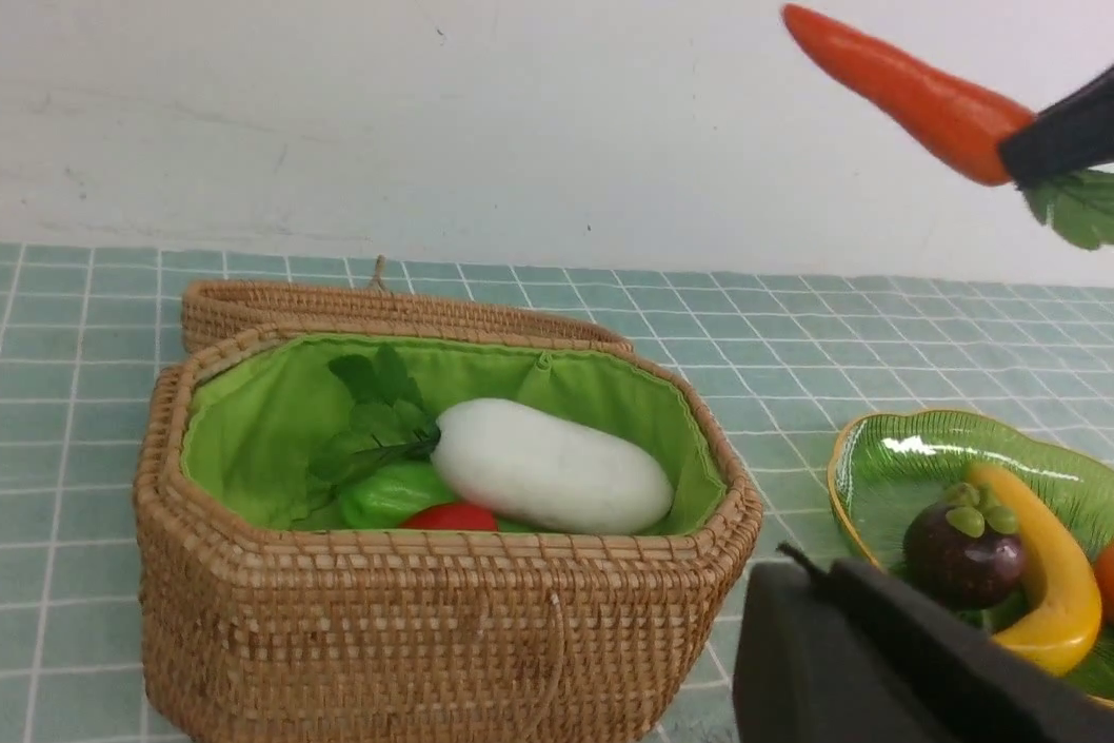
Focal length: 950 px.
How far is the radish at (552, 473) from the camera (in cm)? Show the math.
Actual size ≈ 11.6 cm
Edges: (439, 435), (667, 512)
Apparent size = √((667 - 439)² + (512 - 435)²) = 241 px
Depth = focal length × actual size / apparent size = 950 × 11.6 / 241 = 45.7 cm
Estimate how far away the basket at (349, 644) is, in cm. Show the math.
Actual size ≈ 26.3 cm
Edges: (137, 538), (756, 538)
Apparent size = 756 - 137 = 619 px
Depth = focal length × actual size / apparent size = 950 × 26.3 / 619 = 40.4 cm
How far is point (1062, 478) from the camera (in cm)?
65.9
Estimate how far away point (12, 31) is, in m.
0.643
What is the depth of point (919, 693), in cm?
8.9
